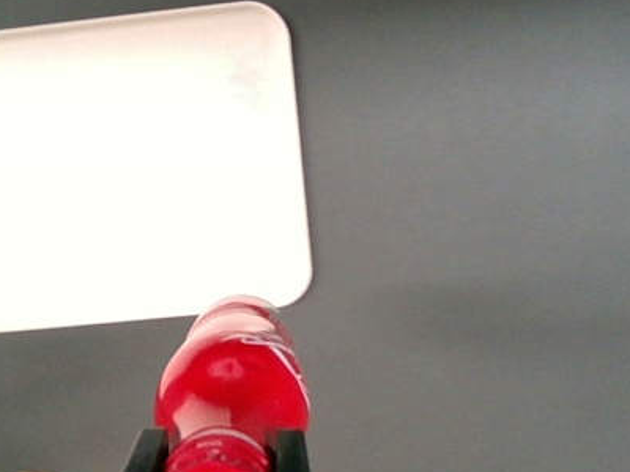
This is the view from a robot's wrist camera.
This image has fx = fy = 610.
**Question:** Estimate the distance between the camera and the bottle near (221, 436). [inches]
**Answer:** 5.2 inches

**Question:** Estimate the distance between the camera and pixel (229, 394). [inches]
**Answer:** 6.7 inches

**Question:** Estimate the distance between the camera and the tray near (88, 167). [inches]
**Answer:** 20.7 inches

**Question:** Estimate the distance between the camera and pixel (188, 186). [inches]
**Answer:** 21.0 inches

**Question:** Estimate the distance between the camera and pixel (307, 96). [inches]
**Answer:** 21.0 inches

